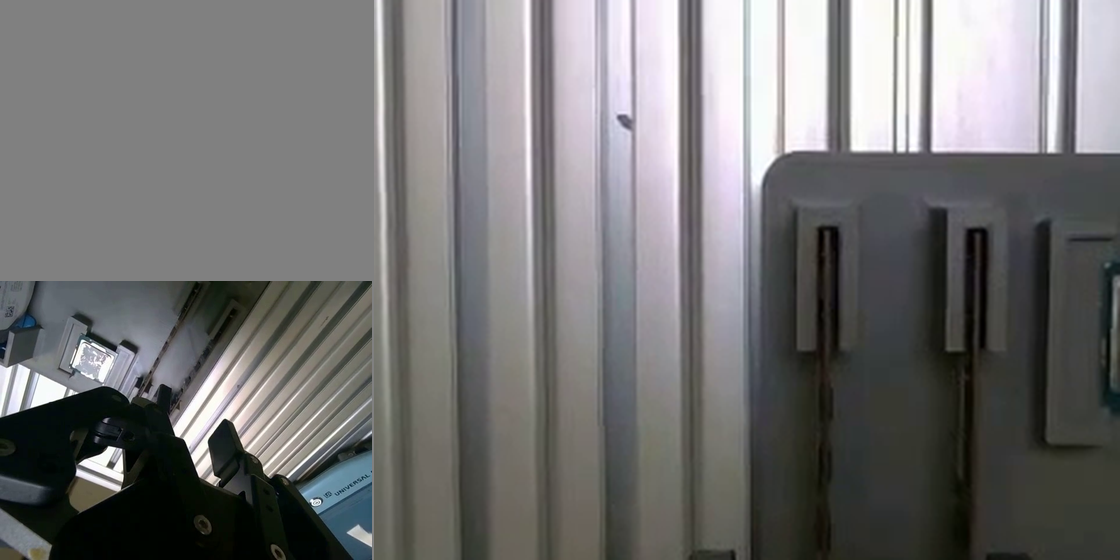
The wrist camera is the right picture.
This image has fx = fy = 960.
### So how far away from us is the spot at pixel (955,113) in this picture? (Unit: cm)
~25.6cm

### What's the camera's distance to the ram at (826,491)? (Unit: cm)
~25.1cm

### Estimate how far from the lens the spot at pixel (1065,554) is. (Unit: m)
~0.253m

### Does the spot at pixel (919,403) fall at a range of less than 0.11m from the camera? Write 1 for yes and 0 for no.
0

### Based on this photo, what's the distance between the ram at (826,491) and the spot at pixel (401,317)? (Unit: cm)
~12.4cm

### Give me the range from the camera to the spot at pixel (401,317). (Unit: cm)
~26.5cm

